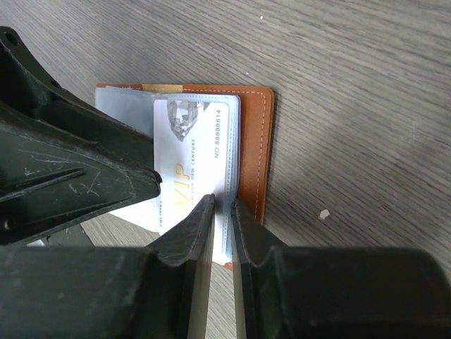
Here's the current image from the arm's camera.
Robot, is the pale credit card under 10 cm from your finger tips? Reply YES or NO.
YES
